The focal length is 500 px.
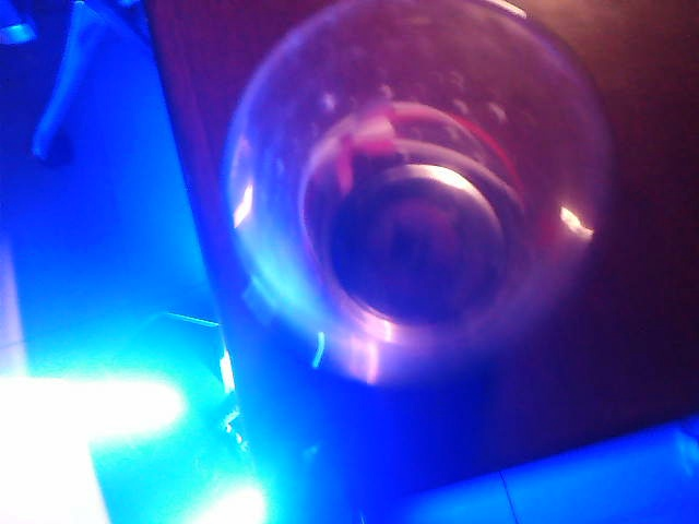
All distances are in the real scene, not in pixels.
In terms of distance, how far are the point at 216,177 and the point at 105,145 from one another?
41.11 inches

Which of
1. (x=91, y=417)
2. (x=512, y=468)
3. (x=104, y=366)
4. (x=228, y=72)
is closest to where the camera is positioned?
(x=512, y=468)

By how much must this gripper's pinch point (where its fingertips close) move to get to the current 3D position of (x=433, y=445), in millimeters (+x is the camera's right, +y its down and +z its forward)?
(36, 29, 82)

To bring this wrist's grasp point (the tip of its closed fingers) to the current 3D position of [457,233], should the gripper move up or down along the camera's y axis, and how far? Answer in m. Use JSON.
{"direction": "up", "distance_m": 0.047}

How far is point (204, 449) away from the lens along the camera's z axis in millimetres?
836

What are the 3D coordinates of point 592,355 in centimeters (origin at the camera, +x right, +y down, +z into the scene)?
(8.3, 3.3, 17.4)

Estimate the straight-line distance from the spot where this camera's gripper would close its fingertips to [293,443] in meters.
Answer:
0.094

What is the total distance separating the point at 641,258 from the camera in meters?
0.178

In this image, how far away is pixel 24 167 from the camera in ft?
3.656

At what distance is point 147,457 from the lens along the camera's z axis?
0.852 metres

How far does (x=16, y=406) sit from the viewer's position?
902mm

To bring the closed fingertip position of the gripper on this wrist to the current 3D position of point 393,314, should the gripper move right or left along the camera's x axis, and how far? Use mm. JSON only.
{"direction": "right", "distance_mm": 23}

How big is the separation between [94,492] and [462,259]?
3.017 feet

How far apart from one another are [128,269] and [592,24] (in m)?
1.041

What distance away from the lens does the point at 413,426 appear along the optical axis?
0.179 m

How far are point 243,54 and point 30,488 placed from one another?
96.5 centimetres

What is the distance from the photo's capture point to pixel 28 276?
108.3cm

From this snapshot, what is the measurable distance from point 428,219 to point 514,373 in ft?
0.209

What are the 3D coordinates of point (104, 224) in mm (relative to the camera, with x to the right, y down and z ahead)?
(-544, -78, 1079)

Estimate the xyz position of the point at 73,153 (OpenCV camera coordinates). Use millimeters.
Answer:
(-624, -237, 1105)

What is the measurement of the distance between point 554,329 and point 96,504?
0.934 meters

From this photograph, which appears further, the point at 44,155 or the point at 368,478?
the point at 44,155

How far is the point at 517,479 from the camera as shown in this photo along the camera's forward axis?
17.8cm

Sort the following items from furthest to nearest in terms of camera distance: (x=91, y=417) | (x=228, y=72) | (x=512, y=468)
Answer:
1. (x=91, y=417)
2. (x=228, y=72)
3. (x=512, y=468)

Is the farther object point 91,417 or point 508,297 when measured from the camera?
point 91,417

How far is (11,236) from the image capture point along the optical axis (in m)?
1.107

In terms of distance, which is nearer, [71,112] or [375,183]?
[375,183]
